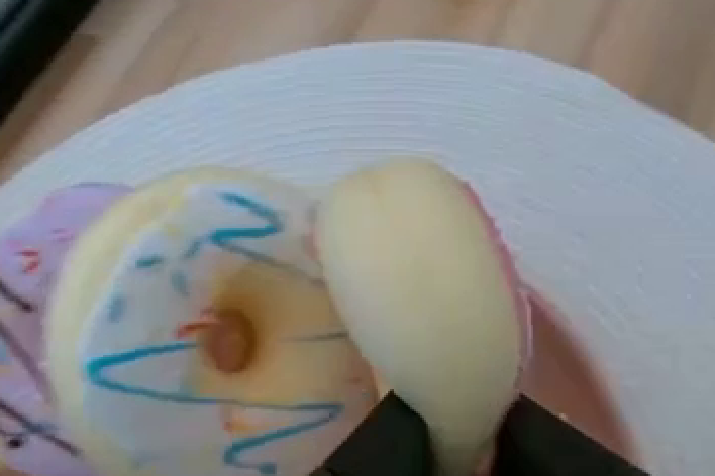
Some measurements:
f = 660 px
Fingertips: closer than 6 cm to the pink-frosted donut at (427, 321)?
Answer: Yes.
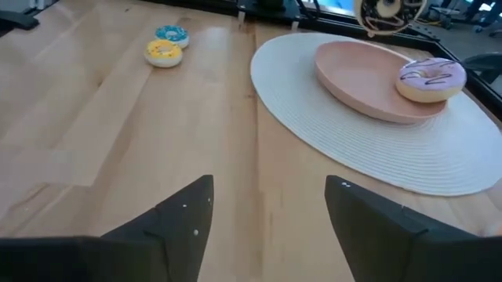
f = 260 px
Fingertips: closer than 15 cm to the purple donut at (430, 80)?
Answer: No.
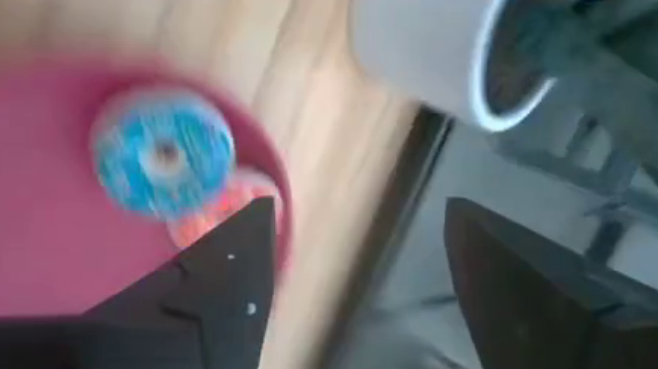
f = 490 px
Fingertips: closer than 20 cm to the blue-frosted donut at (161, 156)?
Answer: Yes.
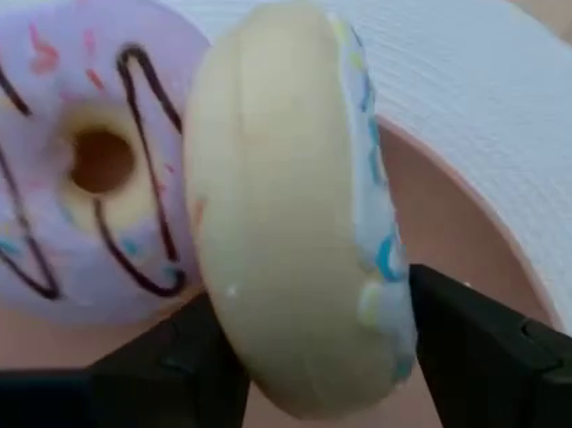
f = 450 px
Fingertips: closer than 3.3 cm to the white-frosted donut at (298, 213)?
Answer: No.
